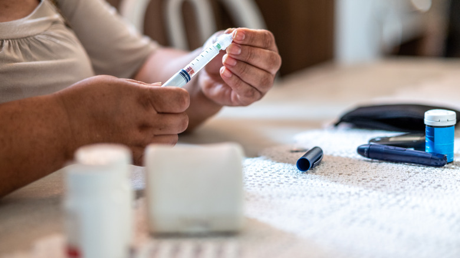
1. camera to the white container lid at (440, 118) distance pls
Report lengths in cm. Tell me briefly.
Roughly 74.4 centimetres from the viewpoint.
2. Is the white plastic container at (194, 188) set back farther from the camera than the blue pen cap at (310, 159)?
no
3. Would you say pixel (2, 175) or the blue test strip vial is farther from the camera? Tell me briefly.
The blue test strip vial is deeper.
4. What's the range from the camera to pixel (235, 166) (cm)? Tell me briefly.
It's about 57.0 centimetres away.
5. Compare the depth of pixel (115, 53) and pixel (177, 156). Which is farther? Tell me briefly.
It's pixel (115, 53).
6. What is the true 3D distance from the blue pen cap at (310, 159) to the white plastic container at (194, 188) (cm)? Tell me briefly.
It's about 19.7 centimetres.
